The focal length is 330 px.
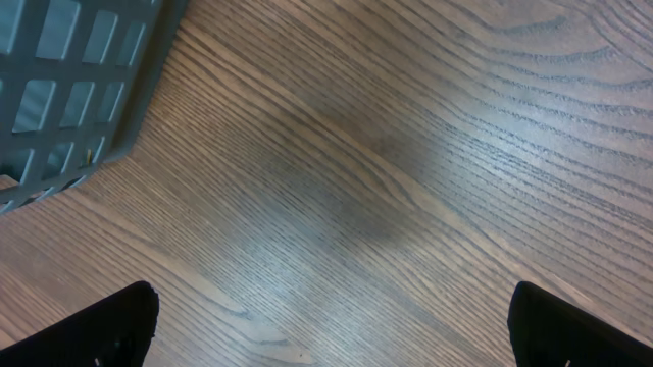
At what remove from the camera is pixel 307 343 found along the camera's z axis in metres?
0.265

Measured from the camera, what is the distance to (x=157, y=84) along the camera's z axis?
0.801 feet

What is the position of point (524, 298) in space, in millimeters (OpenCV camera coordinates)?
(53, 30, 88)

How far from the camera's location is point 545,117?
0.664ft

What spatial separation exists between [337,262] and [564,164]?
6.42 inches

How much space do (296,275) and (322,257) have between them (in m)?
0.027

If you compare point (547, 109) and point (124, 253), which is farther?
point (124, 253)

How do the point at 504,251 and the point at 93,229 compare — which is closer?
the point at 504,251

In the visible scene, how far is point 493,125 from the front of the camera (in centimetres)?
20.9

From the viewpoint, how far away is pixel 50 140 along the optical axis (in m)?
0.168

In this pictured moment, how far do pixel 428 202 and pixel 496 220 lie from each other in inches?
1.81

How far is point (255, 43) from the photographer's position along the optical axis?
0.226 metres

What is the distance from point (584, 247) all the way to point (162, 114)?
0.308 metres

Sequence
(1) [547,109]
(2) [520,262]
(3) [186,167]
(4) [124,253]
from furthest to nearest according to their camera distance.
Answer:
(4) [124,253] > (3) [186,167] > (2) [520,262] > (1) [547,109]

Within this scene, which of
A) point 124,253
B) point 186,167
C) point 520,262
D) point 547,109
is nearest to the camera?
point 547,109

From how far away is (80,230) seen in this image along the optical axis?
28.5 centimetres

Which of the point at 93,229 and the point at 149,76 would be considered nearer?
the point at 149,76

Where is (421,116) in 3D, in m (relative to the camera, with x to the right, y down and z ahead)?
(0.061, -0.045, 0.216)

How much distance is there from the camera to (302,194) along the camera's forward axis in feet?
0.790

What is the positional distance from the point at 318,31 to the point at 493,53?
110 mm

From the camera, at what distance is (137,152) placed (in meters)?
0.259

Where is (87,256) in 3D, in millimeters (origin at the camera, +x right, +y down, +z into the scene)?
(-213, 63, 289)

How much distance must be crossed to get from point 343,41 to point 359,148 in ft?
0.232
